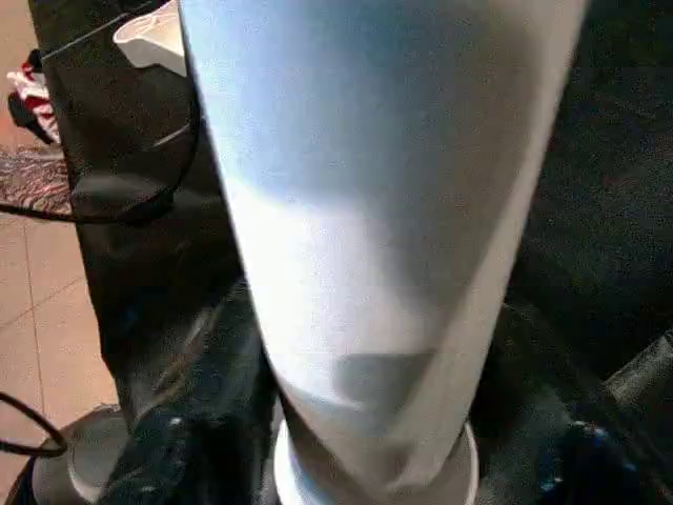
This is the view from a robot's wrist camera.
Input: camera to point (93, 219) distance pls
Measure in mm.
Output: 329 mm
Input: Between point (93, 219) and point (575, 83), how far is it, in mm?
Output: 364 mm
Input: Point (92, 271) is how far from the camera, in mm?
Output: 291 mm
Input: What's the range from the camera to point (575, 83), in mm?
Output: 263 mm
